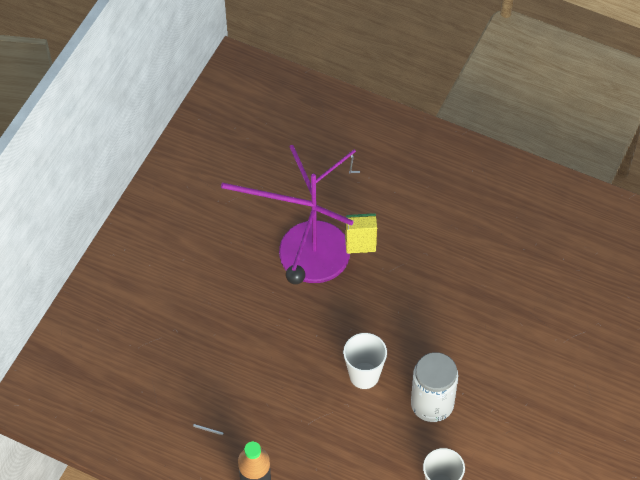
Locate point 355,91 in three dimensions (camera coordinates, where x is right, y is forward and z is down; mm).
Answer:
(80, 3729, -335)

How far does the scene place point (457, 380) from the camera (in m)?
3.209

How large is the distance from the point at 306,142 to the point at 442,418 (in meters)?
0.731

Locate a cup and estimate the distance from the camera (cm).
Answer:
(365,359), 335.9 cm

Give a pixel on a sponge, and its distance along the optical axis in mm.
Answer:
[361,233], 3354 mm

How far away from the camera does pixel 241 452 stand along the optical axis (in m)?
3.133

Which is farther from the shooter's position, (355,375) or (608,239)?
(608,239)

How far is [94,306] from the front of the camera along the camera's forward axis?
344.5 centimetres

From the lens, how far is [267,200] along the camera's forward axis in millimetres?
3579

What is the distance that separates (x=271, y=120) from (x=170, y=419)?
75.7cm

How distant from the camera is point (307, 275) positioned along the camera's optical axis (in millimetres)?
3465

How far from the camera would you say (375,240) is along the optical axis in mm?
3381

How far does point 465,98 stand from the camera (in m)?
3.926

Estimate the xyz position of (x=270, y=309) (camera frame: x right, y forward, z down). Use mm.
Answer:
(-103, 3439, 145)

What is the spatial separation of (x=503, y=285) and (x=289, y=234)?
1.526 ft

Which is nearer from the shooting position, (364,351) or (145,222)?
(364,351)

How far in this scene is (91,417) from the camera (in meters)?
3.313

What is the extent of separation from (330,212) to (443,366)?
0.392 m

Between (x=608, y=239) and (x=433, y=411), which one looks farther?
(x=608, y=239)
